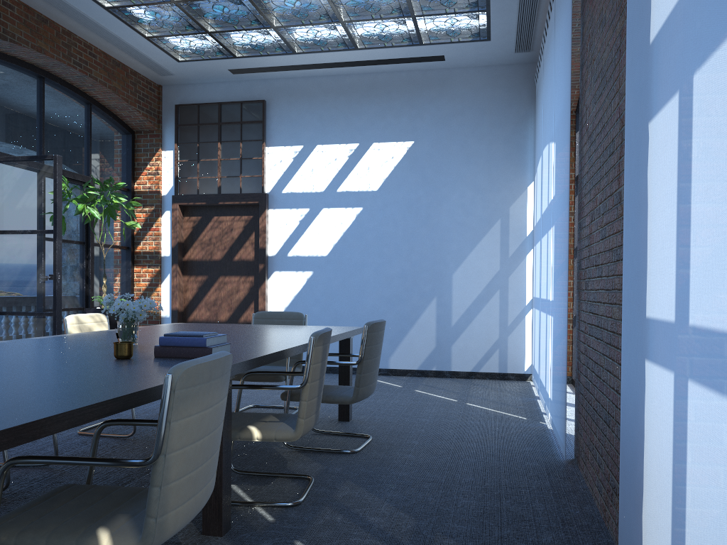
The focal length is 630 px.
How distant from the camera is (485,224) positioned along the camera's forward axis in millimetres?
8040

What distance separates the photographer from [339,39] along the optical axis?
724cm

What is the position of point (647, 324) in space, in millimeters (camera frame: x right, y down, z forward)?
(892, 85, 1974)

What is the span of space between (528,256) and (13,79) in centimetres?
626

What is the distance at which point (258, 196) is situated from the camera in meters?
8.57

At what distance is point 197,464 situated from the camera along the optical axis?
205cm

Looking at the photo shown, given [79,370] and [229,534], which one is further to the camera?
[229,534]

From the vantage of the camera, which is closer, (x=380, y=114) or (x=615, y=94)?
(x=615, y=94)

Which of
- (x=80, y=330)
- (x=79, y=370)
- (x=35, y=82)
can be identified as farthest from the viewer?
(x=35, y=82)

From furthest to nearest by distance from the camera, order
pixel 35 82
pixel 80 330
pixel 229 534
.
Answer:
pixel 35 82 > pixel 80 330 > pixel 229 534

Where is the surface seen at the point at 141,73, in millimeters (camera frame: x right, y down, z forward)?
(-2968, -3000, 8415)

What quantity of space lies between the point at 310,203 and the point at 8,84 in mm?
3703

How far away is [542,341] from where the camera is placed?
20.7 ft

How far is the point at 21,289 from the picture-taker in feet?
21.1

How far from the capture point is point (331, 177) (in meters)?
8.44

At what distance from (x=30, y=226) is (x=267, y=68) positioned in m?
4.20

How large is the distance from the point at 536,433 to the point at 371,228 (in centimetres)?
406

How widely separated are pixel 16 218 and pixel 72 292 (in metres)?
1.58

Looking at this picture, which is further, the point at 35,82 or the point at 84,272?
the point at 84,272

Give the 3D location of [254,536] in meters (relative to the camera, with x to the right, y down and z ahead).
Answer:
(-0.50, 1.10, 2.91)

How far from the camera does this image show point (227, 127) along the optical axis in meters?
8.69

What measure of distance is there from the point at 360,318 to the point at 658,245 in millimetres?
6607

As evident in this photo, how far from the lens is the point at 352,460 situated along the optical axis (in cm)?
420
